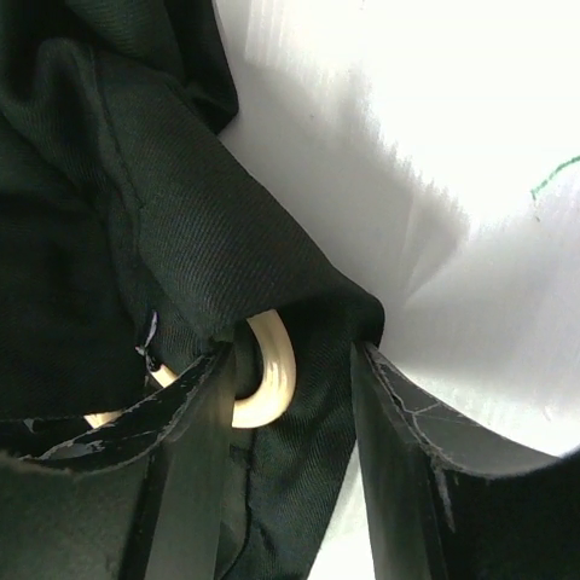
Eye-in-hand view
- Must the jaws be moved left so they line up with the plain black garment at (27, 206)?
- yes
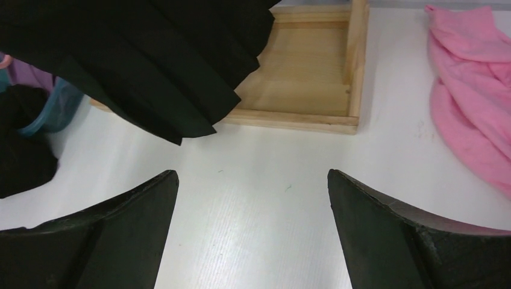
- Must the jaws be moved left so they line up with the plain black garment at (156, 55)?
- yes
